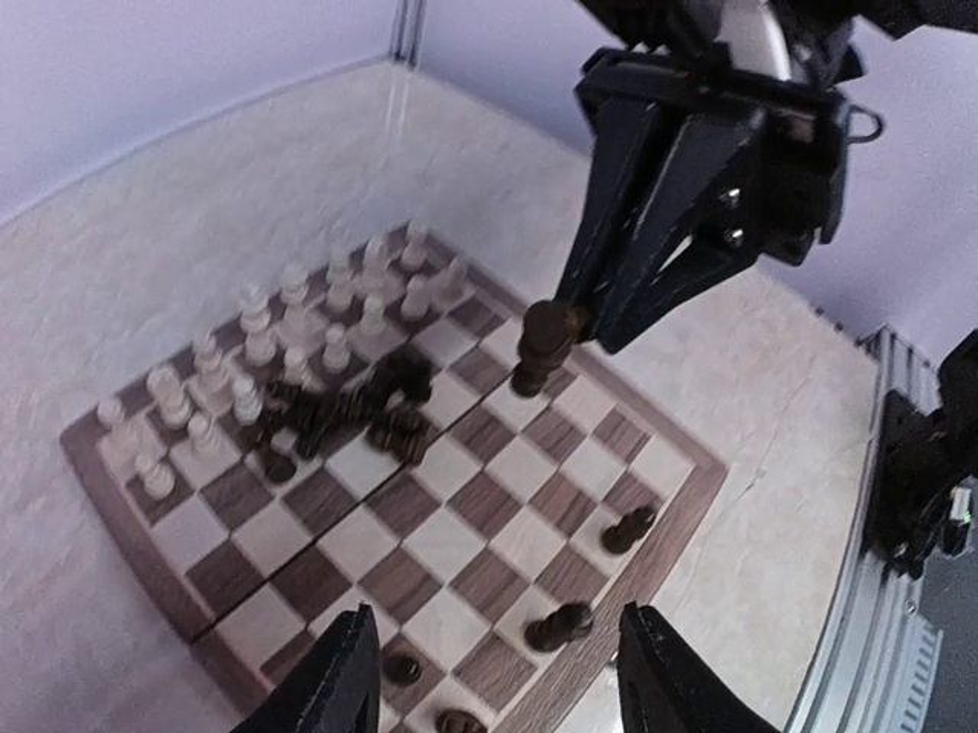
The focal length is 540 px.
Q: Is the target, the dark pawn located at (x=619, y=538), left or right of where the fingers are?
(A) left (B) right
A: B
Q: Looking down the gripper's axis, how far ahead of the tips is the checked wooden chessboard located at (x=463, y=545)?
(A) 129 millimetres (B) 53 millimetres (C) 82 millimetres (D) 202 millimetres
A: A
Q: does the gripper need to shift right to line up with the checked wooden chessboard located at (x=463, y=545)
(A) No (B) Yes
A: A
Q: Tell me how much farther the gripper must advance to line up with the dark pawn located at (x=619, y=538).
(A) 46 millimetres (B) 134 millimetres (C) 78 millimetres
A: B
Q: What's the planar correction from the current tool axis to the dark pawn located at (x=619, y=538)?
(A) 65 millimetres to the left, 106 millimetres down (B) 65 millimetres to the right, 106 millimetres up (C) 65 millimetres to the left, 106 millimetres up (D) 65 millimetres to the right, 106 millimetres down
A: D
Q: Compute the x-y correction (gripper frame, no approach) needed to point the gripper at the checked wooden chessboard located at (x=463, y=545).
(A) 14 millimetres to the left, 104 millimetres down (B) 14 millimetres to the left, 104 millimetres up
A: A
